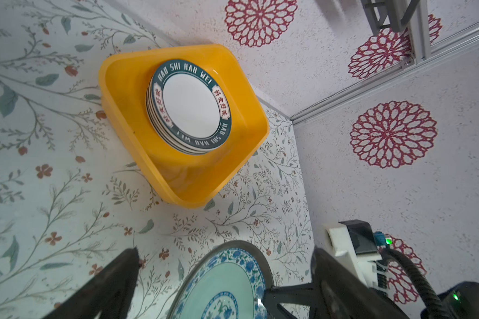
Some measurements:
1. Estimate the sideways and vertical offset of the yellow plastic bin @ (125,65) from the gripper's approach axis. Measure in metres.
To line the gripper up with the yellow plastic bin @ (125,65) in its own frame, it should move 0.149 meters to the left and 0.075 meters up.
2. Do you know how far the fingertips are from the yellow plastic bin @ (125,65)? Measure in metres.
The separation between the fingertips and the yellow plastic bin measures 0.302 meters.
